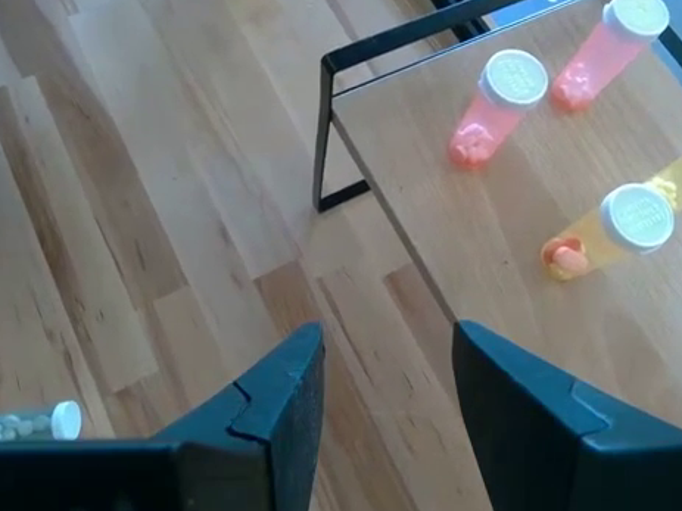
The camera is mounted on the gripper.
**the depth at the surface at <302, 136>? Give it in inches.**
Close to 16.6 in.

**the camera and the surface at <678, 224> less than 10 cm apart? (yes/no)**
no

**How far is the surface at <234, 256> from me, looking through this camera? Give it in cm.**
38.3 cm, roughly.

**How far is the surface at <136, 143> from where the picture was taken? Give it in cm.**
Estimated at 40.5 cm.

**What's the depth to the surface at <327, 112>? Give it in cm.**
25.9 cm.

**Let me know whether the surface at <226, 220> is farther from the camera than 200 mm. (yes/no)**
yes

